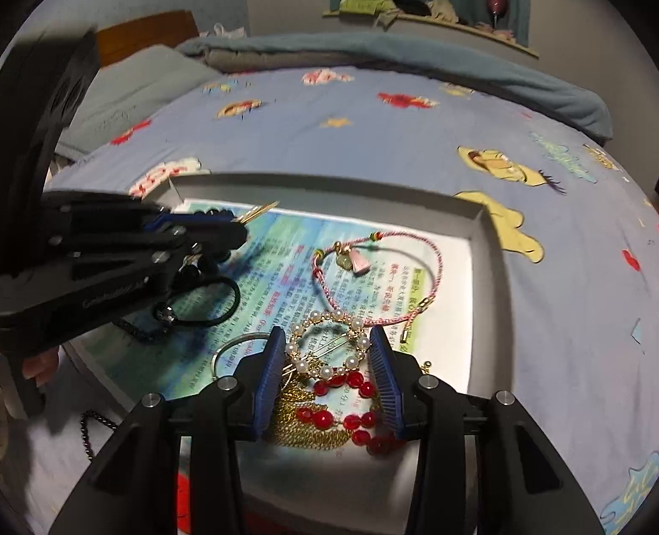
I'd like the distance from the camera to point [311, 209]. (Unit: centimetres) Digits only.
20.1
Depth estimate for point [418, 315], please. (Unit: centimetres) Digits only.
14.2
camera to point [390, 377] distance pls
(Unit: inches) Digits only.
3.2
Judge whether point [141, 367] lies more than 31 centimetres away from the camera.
No.
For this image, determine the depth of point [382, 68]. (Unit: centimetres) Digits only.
69.2
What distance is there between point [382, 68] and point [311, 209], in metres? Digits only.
0.831
